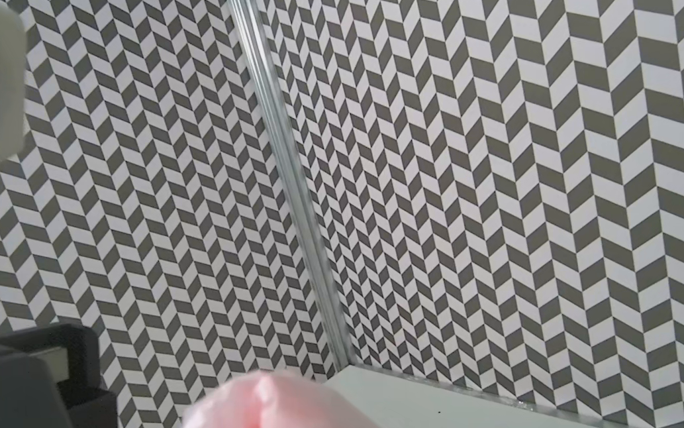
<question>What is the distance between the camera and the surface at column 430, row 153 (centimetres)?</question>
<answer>Roughly 57.5 centimetres.</answer>
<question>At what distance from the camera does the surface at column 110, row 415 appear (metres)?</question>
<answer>Roughly 0.132 metres.</answer>
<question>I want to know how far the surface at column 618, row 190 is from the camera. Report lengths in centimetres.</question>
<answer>Roughly 44.2 centimetres.</answer>
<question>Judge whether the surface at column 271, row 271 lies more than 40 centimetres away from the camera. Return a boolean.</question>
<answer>True</answer>
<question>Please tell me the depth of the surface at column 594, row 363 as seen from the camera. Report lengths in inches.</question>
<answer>Roughly 19.6 inches.</answer>
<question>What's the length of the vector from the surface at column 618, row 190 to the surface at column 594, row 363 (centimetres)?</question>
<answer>Roughly 18.0 centimetres.</answer>
